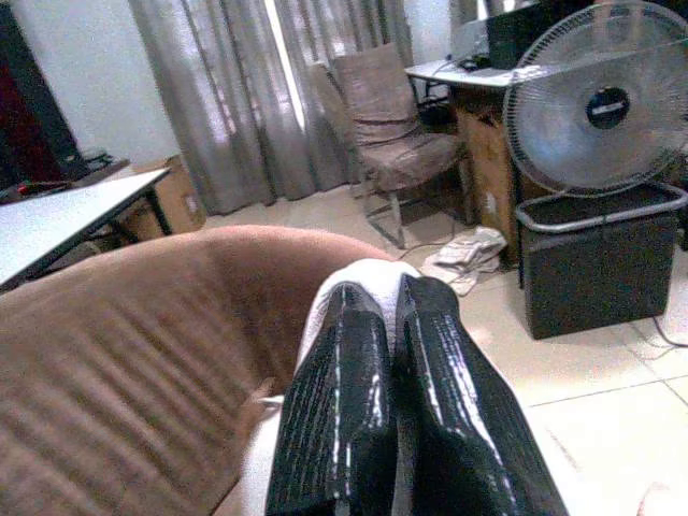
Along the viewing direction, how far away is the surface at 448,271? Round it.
1.63 m.
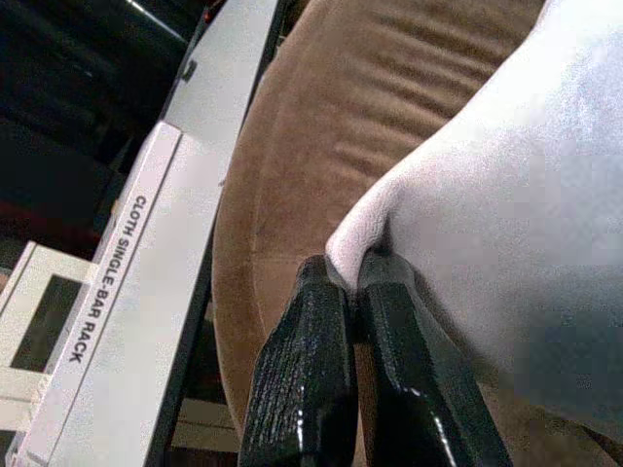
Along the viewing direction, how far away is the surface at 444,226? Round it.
0.09 m.
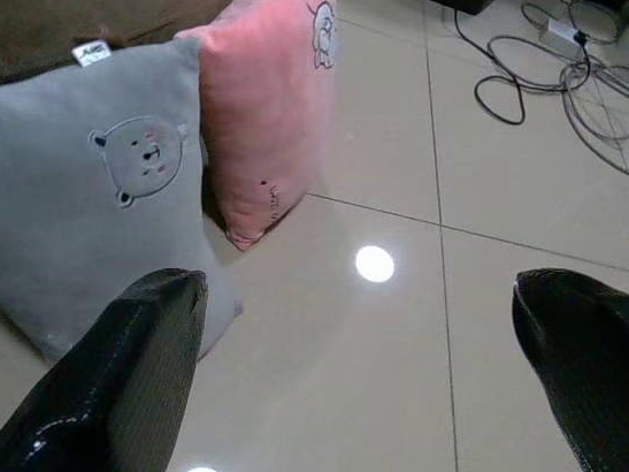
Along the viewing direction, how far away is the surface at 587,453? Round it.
0.08 m.
